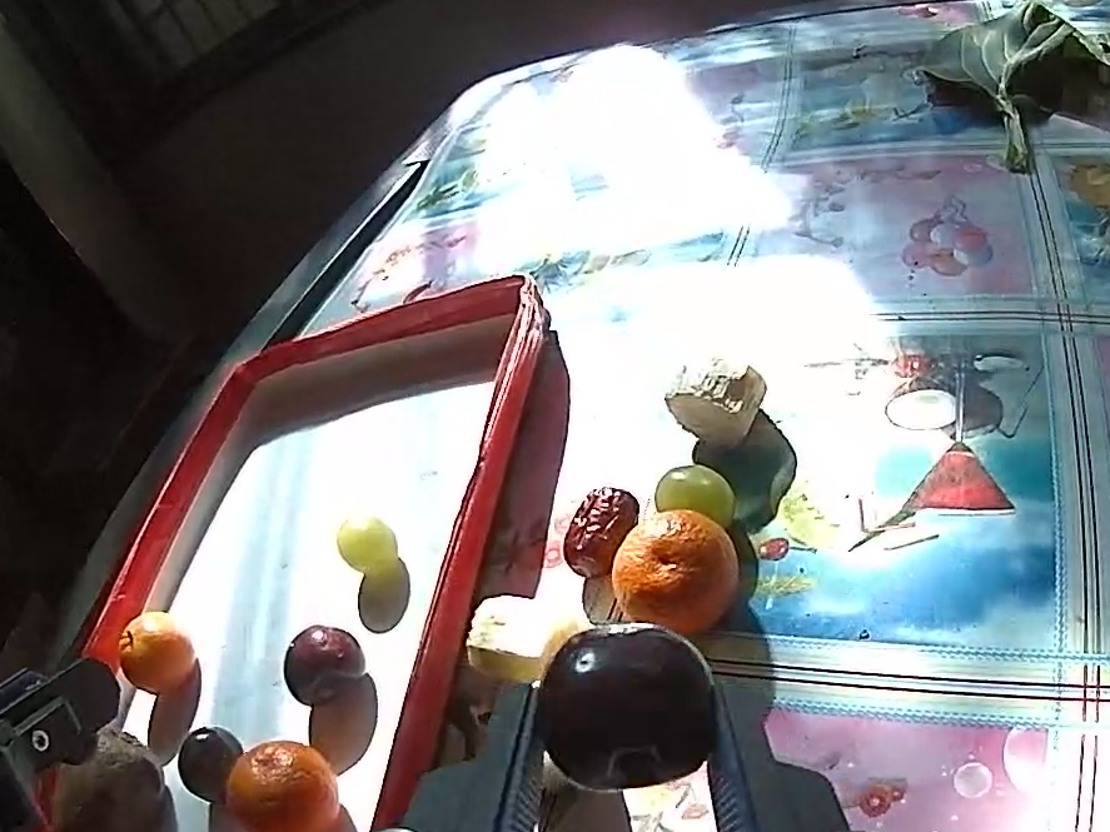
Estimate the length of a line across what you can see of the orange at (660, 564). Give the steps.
Actual size ≈ 3.4 cm
Edge pixels: (617, 553), (736, 585)
Size in pixels = sqrt((736 - 617)^2 + (585 - 553)^2) = 123 px
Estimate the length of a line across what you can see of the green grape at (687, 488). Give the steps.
Actual size ≈ 2.4 cm
Edge pixels: (660, 481), (733, 502)
Size in pixels = sqrt((733 - 660)^2 + (502 - 481)^2) = 76 px
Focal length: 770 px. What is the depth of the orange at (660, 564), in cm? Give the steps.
Distance = focal length * actual size / size in pixels = 770 * 3.4 / 123 = 21.3 cm
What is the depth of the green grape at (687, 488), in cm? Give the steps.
Distance = focal length * actual size / size in pixels = 770 * 2.4 / 76 = 24.3 cm
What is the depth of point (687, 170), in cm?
41.3
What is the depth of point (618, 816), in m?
0.198
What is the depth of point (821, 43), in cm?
44.4
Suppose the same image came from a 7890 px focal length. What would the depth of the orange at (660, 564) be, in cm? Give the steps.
Distance = focal length * actual size / size in pixels = 7890 * 3.4 / 123 = 218.1 cm
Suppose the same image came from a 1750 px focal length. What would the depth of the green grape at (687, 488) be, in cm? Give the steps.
Distance = focal length * actual size / size in pixels = 1750 * 2.4 / 76 = 55.3 cm
